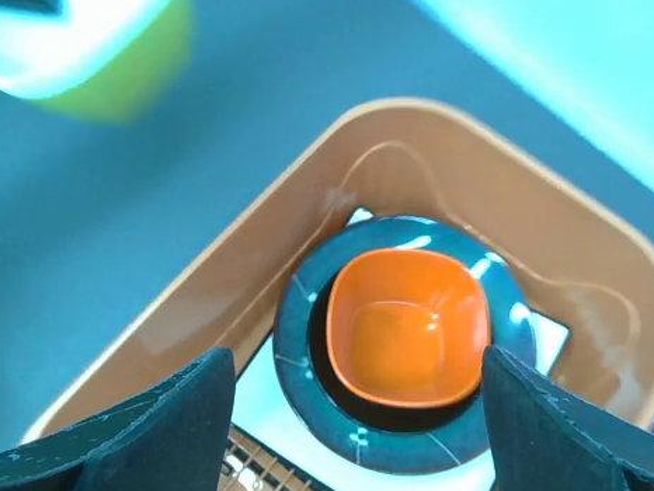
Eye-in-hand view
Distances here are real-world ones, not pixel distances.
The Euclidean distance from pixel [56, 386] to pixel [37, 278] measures 10.3 centimetres.
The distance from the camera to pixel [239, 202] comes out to 55.0 centimetres.
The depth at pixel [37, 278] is 51.3 centimetres.
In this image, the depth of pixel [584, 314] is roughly 42.7 centimetres.
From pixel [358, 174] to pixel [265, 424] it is 20.9 centimetres.
